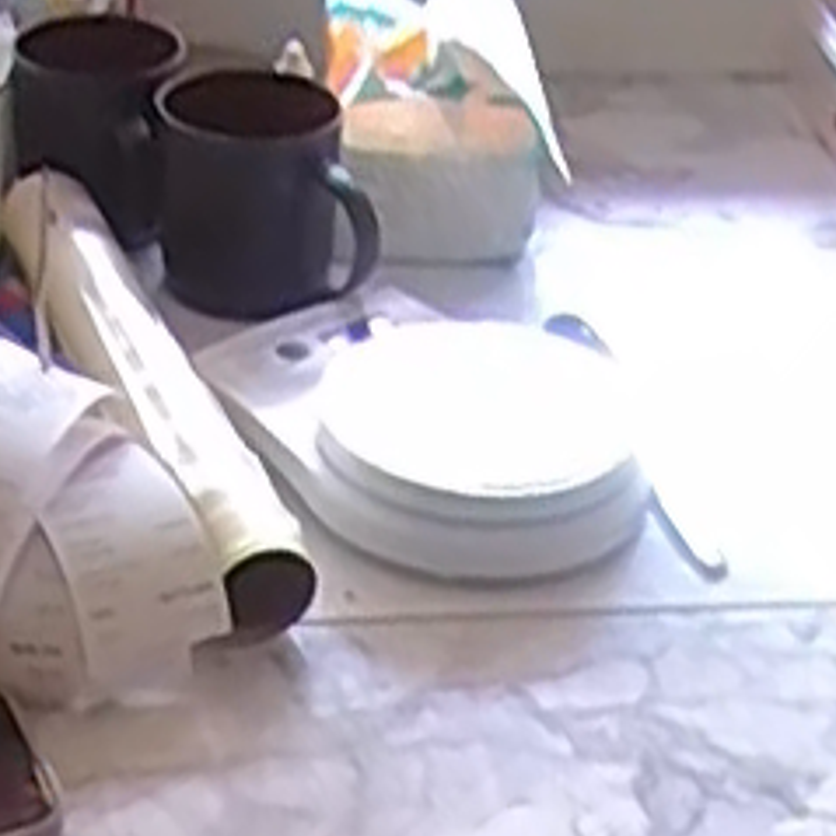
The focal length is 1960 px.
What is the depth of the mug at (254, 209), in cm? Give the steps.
Edges: (256, 67), (256, 321)
Real size ≈ 11.4 cm
Size in the image = 321 - 67 = 254 px
Distance = focal length × real size / size in the image = 1960 × 11.4 / 254 = 88.0 cm
